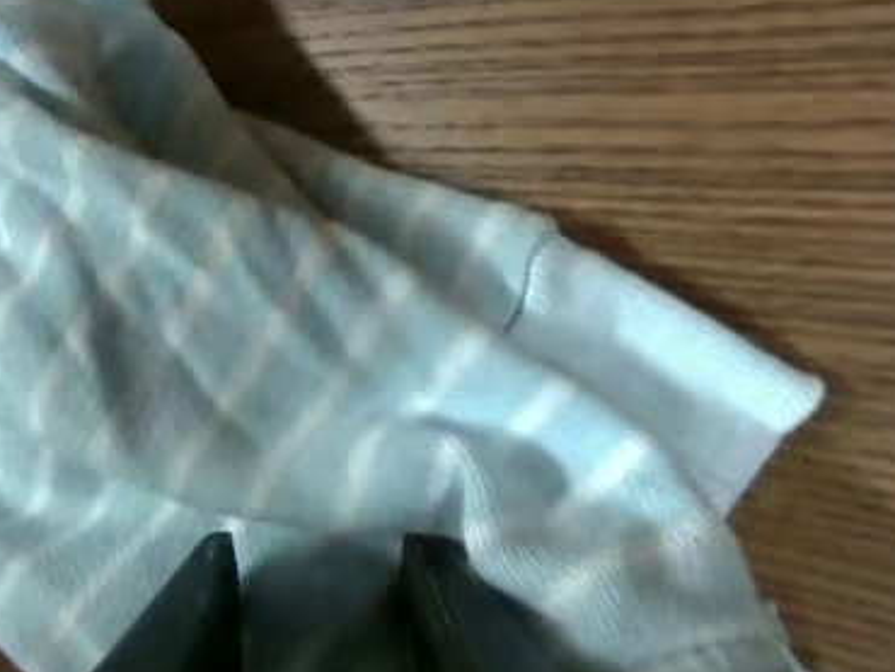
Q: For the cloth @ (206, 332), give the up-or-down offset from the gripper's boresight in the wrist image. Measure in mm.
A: up: 23 millimeters
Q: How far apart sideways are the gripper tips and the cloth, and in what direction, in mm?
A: left: 17 millimeters
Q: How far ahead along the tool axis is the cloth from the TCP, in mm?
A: 17 millimeters
